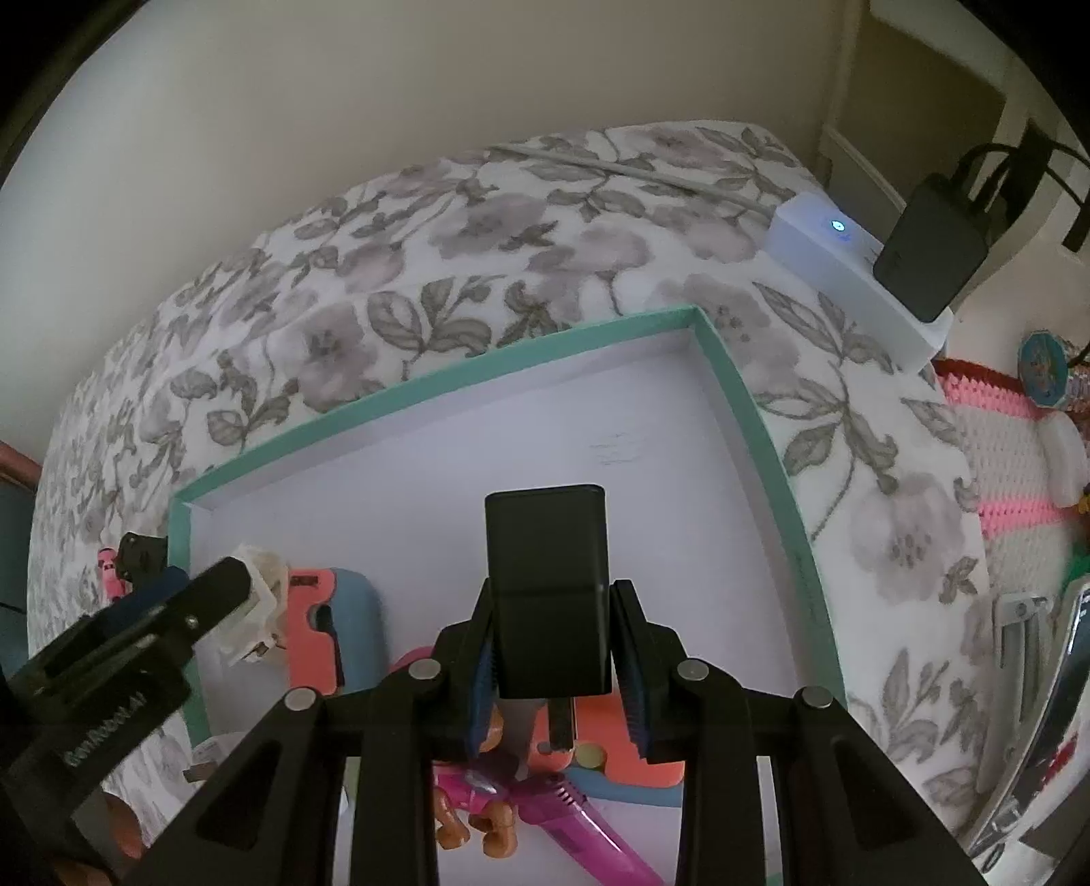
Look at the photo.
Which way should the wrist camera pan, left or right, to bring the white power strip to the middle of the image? right
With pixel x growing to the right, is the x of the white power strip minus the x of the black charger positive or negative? positive
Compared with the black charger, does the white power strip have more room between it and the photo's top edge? no
